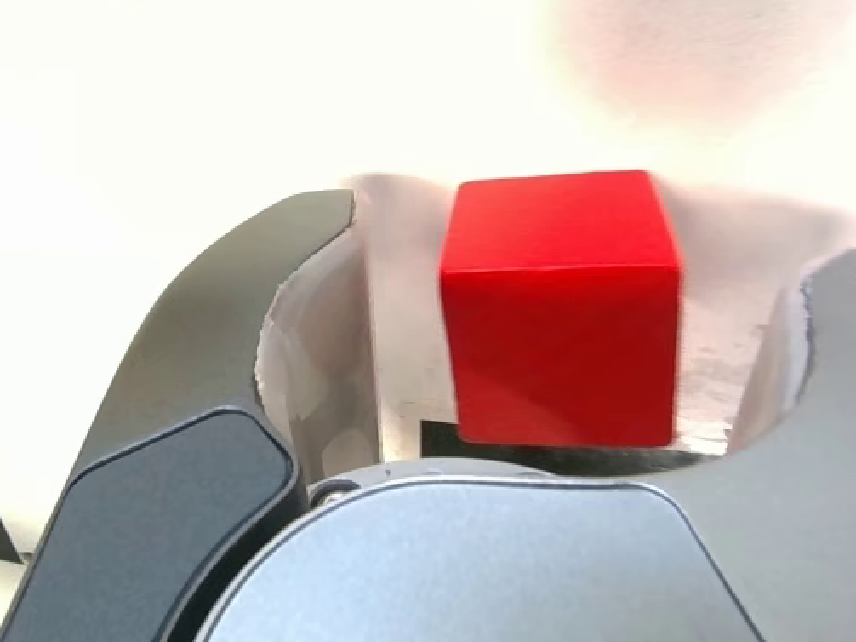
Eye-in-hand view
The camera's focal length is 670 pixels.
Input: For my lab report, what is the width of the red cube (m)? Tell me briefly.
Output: Around 0.039 m across.
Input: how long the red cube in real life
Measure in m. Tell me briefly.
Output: About 0.054 m, I think.
